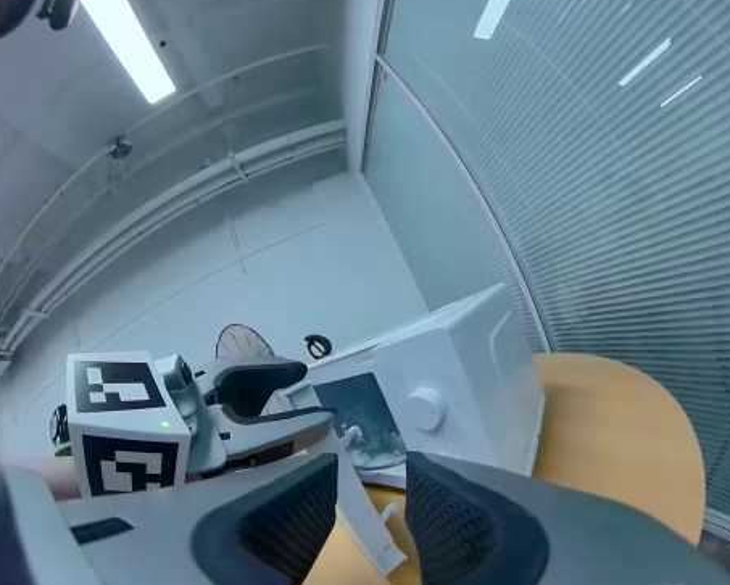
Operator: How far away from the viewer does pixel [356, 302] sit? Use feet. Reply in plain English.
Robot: It's 6.9 ft away.
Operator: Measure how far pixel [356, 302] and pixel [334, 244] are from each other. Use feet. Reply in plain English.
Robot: roughly 1.9 ft
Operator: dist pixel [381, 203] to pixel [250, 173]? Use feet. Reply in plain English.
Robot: Best guess: 3.8 ft.
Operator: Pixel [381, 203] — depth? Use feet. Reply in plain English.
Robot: Somewhere near 6.8 ft.
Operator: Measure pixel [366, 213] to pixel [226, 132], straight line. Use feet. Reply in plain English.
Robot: Roughly 5.6 ft in a straight line.
